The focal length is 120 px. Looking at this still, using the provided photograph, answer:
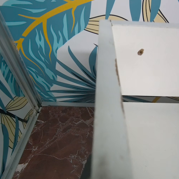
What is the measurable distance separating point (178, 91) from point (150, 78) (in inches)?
1.92

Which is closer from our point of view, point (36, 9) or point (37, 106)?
point (36, 9)

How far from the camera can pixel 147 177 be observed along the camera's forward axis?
0.12 m

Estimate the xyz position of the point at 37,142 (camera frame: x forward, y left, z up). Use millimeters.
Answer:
(408, 166, -164)

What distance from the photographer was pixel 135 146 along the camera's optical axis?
0.457 ft

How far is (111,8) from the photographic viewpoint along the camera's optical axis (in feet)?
0.98

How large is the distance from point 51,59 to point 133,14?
0.908 ft

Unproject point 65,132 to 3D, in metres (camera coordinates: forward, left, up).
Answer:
(0.427, 0.080, -0.141)

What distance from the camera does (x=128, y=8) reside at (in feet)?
0.97

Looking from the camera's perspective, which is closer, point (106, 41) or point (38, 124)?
point (106, 41)

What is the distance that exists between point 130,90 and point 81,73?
305 mm

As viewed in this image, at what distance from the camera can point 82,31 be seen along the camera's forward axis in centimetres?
34.4

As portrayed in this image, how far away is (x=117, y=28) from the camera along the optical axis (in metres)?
0.11

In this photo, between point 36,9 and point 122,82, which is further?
point 36,9

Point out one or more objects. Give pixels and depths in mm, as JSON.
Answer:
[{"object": "side panel", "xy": [108, 96], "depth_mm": 50}, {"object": "bookshelf", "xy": [172, 141], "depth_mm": 140}]

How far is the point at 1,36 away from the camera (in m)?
0.35

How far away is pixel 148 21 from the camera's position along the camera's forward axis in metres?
0.31

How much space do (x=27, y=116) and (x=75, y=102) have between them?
0.656 ft
